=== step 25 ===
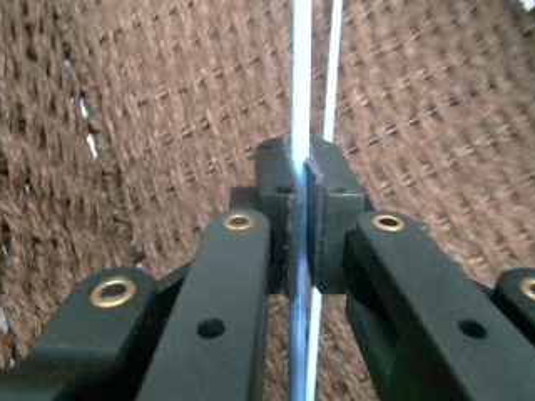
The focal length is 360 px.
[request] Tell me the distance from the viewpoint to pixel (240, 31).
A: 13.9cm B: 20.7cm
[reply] B: 20.7cm
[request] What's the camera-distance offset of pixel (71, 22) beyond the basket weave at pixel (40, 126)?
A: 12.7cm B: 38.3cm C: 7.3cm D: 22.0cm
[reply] C: 7.3cm
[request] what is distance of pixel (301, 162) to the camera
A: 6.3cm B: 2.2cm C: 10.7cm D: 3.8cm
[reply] C: 10.7cm
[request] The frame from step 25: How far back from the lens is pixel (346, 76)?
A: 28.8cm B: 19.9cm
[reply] B: 19.9cm
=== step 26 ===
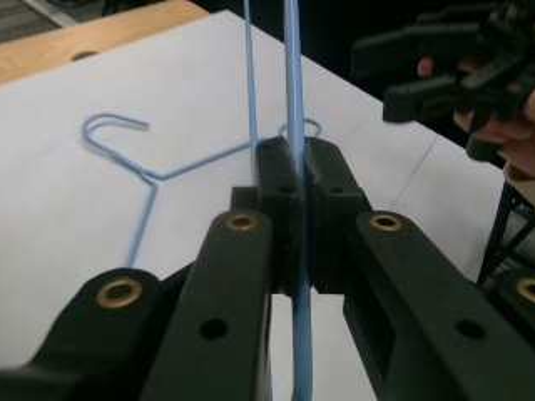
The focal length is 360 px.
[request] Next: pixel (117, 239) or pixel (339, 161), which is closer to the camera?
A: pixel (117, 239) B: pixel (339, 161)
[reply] B: pixel (339, 161)
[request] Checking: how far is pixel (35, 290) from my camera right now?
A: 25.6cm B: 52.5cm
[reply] A: 25.6cm
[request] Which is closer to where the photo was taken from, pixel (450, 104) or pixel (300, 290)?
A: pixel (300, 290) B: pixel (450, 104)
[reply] A: pixel (300, 290)
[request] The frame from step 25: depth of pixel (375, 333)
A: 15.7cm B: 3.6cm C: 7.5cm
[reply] C: 7.5cm
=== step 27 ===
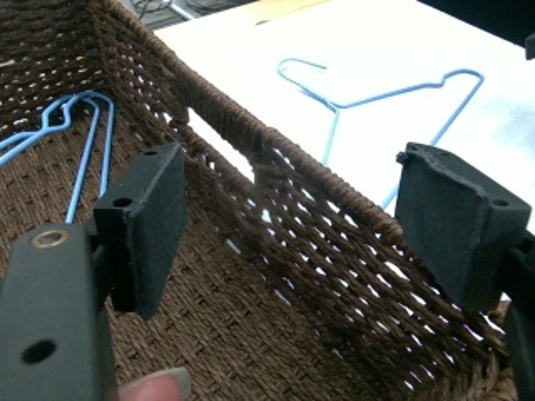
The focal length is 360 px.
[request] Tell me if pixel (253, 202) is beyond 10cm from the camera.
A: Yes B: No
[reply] A: Yes
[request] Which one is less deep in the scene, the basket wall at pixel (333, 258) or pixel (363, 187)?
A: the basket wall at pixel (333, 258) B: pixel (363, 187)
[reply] A: the basket wall at pixel (333, 258)
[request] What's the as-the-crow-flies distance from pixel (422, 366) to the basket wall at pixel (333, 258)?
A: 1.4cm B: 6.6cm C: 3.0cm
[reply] B: 6.6cm
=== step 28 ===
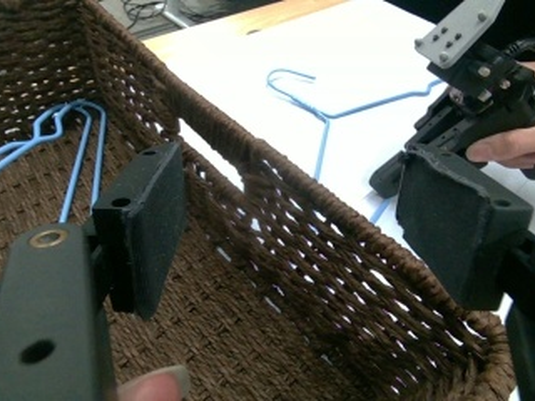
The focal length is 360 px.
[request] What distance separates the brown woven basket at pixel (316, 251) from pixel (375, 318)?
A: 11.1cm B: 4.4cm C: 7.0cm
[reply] B: 4.4cm
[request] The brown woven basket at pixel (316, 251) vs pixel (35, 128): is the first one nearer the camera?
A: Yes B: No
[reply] A: Yes
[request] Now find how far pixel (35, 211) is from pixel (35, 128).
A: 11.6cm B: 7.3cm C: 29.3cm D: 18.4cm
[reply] B: 7.3cm
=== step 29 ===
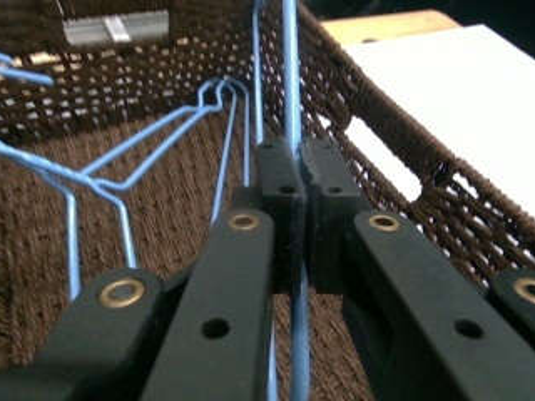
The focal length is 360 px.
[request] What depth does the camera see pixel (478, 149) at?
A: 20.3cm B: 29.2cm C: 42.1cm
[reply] C: 42.1cm
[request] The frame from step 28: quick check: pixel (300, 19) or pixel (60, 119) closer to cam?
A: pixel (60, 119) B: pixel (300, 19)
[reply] A: pixel (60, 119)
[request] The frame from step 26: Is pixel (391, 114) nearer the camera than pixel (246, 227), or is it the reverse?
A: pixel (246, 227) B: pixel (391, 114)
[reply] A: pixel (246, 227)
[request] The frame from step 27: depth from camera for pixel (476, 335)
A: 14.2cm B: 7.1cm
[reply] A: 14.2cm
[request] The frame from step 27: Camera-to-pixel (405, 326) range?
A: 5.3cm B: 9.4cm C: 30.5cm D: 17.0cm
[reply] D: 17.0cm
